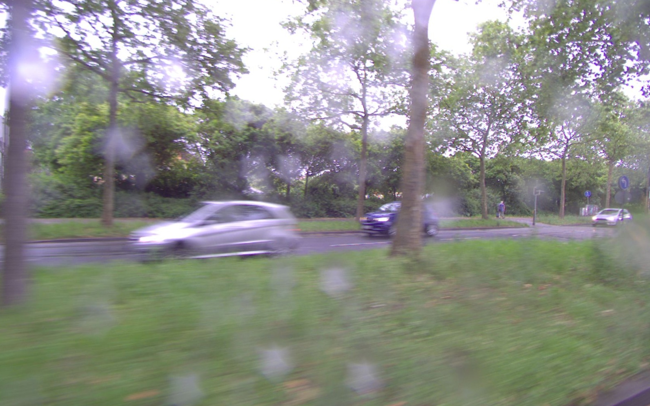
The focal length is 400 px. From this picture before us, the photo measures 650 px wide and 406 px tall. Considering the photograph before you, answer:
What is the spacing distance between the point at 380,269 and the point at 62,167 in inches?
1027

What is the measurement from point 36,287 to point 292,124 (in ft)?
63.5

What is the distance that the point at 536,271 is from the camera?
20.2 feet

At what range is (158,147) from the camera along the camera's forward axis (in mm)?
24667

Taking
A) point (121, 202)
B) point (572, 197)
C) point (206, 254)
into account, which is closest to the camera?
point (206, 254)

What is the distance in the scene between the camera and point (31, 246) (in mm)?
4038

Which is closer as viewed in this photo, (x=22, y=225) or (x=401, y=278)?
(x=22, y=225)

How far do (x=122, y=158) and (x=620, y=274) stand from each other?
21.6 m

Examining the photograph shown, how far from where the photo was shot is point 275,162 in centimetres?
2460

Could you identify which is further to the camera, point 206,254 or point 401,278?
point 206,254

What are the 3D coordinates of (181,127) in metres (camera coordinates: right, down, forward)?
(-8.22, -4.15, 22.98)

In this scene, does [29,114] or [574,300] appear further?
[574,300]

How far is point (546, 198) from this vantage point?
49069mm

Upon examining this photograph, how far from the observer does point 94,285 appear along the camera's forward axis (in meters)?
5.88

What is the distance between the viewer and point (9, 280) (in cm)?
381

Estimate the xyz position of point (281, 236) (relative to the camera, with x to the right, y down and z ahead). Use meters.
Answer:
(-1.22, 0.90, 11.19)

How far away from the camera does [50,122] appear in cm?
2661

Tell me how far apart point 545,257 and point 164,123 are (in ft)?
67.2

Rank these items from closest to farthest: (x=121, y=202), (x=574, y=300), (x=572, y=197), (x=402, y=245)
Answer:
1. (x=574, y=300)
2. (x=402, y=245)
3. (x=121, y=202)
4. (x=572, y=197)

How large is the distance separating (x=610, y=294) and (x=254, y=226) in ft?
25.9

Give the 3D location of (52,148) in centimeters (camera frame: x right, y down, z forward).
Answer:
(-1747, -334, 2556)

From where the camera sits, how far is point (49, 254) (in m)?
11.5

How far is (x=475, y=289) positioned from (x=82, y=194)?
21783 millimetres
